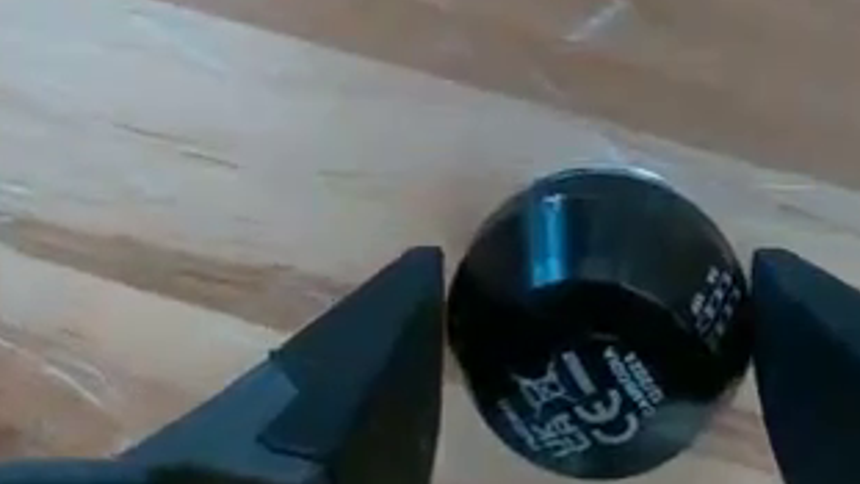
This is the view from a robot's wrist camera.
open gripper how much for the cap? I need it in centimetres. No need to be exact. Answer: ~3cm.
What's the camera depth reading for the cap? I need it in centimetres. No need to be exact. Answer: ~9cm.
